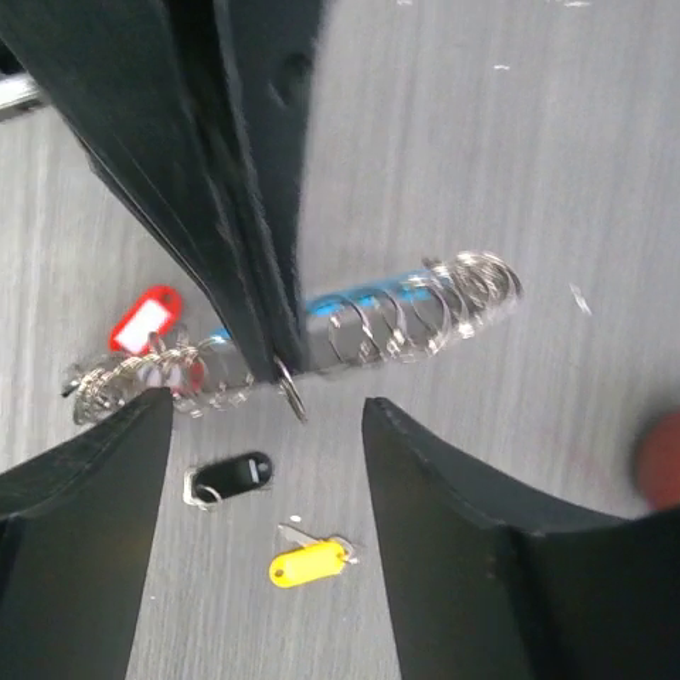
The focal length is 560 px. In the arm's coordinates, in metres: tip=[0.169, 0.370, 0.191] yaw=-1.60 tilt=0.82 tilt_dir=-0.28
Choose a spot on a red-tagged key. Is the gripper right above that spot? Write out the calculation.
Red-tagged key: at (153, 312)
Where the gripper would land: (191, 346)
Offset right in the picture ≈ -0.022 m
Offset up in the picture ≈ 0.020 m
Picture right, in the arm's axes = (cos(yaw), sin(yaw)) = (cos(-1.60), sin(-1.60)) = (-0.029, -1.000)
Picture up, in the arm's axes = (-sin(yaw), cos(yaw)) = (1.000, -0.029)
Move = offset right × picture right + offset up × picture up = -0.022 × (-0.029, -1.000) + 0.020 × (1.000, -0.029) = (0.021, 0.021) m
New position = tip + move = (0.169, 0.370) + (0.021, 0.021) = (0.190, 0.391) m
Length of the move = √(0.021² + 0.021²) = 0.030 m
Lined up (within 0.02 m)? 0.030 ≥ 0.02, so no
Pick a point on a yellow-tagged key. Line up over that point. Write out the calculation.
Yellow-tagged key: at (318, 560)
Where the gripper would land: (191, 346)
Offset right in the picture ≈ 0.078 m
Offset up in the picture ≈ -0.136 m
Picture right, in the arm's axes = (cos(yaw), sin(yaw)) = (cos(-1.60), sin(-1.60)) = (-0.029, -1.000)
Picture up, in the arm's axes = (-sin(yaw), cos(yaw)) = (1.000, -0.029)
Move = offset right × picture right + offset up × picture up = 0.078 × (-0.029, -1.000) + (-0.136) × (1.000, -0.029) = (-0.138, -0.074) m
New position = tip + move = (0.169, 0.370) + (-0.138, -0.074) = (0.031, 0.296) m
Length of the move = √((-0.138)² + (-0.074)²) = 0.157 m
Lined up to begin with (within 0.02 m)? 0.157 ≥ 0.02, so no
